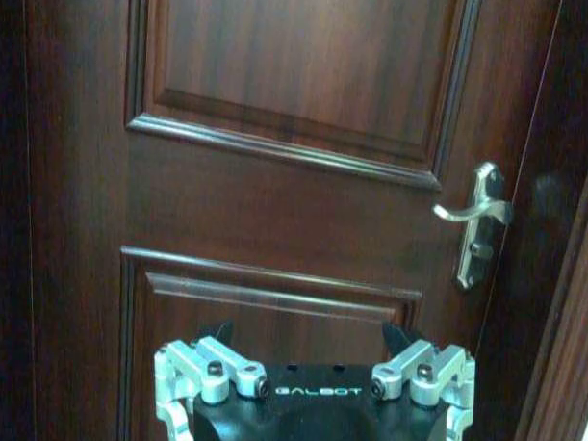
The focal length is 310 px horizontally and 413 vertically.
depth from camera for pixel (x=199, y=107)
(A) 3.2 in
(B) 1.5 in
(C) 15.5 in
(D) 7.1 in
(C)

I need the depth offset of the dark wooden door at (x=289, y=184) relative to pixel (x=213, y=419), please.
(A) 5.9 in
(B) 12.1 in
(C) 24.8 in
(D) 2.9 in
(B)

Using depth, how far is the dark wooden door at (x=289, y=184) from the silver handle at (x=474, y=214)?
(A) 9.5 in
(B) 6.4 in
(A)

